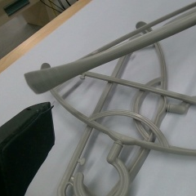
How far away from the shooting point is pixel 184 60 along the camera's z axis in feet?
1.028

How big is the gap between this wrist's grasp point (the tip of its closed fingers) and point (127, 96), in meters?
0.193

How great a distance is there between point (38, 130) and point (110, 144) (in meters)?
0.190

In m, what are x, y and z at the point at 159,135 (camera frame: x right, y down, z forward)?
(0.081, 0.050, 0.224)

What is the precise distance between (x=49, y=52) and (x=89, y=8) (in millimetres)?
211

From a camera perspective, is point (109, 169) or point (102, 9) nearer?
point (109, 169)

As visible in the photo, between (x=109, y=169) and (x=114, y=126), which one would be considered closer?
(x=109, y=169)

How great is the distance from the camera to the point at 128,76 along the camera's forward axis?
1.080 feet

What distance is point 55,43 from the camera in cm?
46.5

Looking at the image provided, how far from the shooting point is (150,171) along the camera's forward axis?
21.8cm

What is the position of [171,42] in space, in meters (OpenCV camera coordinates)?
(0.154, -0.115, 0.352)

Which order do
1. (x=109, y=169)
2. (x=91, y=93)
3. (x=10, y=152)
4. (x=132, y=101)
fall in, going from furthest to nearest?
(x=91, y=93) → (x=132, y=101) → (x=109, y=169) → (x=10, y=152)

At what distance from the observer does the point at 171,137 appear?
0.774 ft

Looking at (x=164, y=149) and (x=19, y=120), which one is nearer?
(x=19, y=120)

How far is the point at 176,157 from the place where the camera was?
0.219 metres

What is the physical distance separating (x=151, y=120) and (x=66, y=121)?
14.0 cm

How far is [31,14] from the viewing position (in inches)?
73.64

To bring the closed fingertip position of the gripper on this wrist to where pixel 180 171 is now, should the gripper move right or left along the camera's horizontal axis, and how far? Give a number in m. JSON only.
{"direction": "right", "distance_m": 0.079}

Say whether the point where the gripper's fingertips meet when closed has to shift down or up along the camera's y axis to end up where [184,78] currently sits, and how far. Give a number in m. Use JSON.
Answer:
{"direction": "up", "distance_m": 0.042}

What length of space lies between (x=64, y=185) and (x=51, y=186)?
34 millimetres

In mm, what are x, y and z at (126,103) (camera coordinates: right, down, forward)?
(49, 10, 292)

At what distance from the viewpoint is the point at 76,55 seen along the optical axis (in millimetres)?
412

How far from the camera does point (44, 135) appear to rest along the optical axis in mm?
85

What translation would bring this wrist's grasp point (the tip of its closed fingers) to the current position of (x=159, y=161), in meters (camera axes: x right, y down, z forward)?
(0.057, 0.075, 0.110)

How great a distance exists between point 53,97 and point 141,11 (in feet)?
1.066

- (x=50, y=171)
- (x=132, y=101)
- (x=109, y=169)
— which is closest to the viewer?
(x=109, y=169)

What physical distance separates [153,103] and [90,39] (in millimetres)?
246
